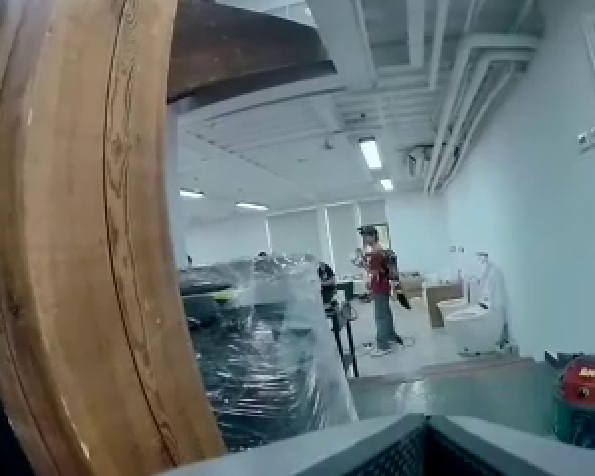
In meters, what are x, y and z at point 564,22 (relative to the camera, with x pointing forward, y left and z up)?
(0.963, -1.213, 1.209)

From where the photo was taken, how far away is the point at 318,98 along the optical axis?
8.382ft

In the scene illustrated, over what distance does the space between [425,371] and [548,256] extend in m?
1.388

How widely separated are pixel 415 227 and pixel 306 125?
2322 mm

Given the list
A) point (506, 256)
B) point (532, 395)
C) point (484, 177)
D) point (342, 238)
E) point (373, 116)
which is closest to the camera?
point (532, 395)

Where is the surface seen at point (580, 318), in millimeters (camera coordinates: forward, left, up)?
(1129, -1554, -448)

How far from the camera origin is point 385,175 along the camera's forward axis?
13.880ft

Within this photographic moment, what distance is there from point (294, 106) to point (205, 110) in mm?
825

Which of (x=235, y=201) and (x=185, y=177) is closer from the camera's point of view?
(x=185, y=177)

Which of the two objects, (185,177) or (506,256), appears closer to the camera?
(506,256)

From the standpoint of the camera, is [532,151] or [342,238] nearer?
[532,151]

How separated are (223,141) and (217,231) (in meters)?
1.703

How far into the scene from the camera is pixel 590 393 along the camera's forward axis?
67.1 cm

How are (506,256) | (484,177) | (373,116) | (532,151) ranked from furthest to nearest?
(373,116), (484,177), (506,256), (532,151)

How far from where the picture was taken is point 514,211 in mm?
2120

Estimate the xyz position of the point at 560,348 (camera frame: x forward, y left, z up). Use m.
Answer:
(1.387, -1.713, -0.752)

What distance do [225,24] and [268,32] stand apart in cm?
31.6

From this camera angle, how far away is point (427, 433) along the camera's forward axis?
3.30 inches

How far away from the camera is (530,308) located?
6.226ft

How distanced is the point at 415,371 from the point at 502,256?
1.538 m

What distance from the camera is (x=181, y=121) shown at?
2787 mm

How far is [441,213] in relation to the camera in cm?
431.0

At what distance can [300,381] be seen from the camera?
812 millimetres
